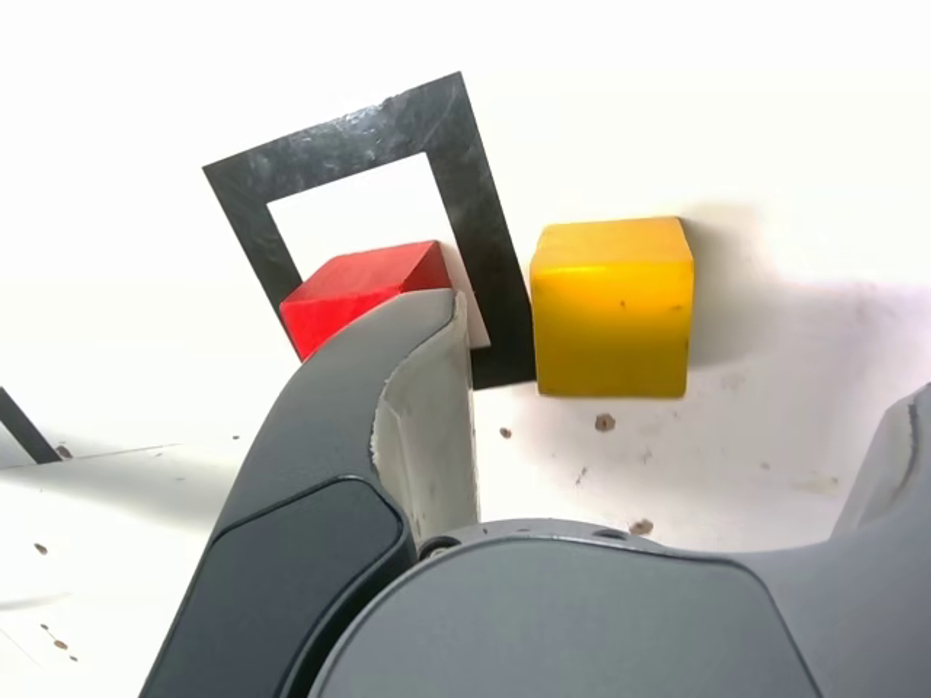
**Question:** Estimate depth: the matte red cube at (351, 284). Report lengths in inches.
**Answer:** 6.7 inches

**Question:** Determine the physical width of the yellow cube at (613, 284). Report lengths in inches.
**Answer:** 1.5 inches

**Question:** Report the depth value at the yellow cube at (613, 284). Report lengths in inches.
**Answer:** 5.5 inches

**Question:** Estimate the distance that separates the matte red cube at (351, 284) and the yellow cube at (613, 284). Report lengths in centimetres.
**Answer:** 7.6 centimetres

